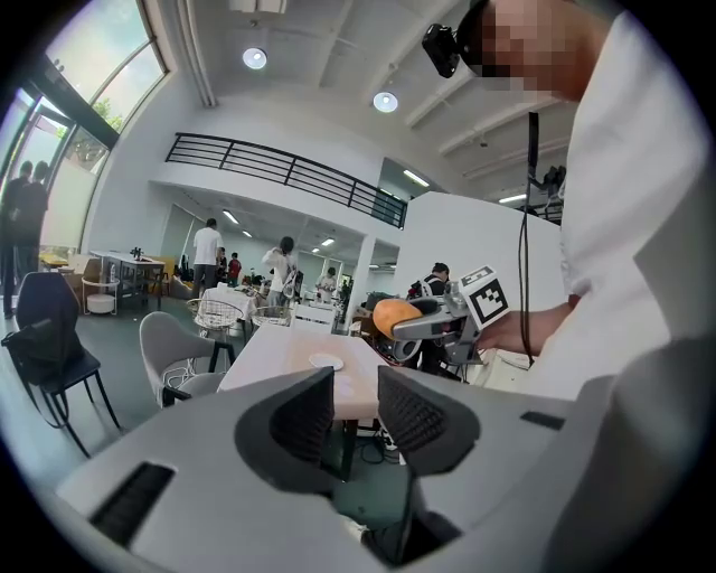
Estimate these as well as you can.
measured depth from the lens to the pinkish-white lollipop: no pinkish-white lollipop in this image
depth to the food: 276 mm
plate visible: yes
